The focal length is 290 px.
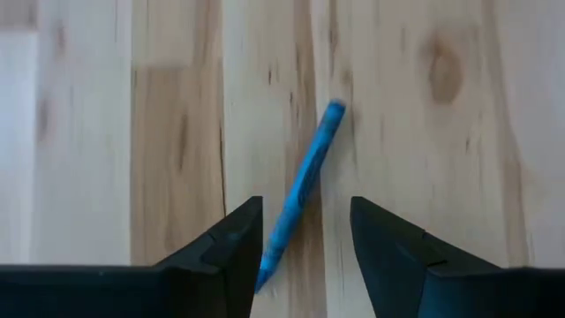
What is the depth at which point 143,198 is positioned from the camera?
0.429 feet

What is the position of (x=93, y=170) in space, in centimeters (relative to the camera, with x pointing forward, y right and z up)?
(13.1, -8.8, -0.4)

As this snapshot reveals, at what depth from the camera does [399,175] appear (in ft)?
0.45

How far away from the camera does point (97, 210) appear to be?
0.425ft

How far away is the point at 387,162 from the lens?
0.14 m

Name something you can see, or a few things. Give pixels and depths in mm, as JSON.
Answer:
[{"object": "blue crayon", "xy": [301, 189], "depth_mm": 129}]

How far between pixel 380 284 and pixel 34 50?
178mm

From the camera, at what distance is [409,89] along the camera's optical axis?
14.0 cm

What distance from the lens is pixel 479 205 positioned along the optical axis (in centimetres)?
13.7

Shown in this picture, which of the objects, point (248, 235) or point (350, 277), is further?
point (350, 277)

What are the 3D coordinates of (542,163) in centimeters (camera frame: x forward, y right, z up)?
(14.0, 12.7, -0.1)

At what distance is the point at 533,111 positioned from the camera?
0.464ft

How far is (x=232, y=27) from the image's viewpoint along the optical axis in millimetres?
139

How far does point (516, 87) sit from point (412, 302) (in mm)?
135

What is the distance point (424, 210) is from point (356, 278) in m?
0.05

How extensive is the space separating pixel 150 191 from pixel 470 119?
0.516ft

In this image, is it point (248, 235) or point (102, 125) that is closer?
point (248, 235)
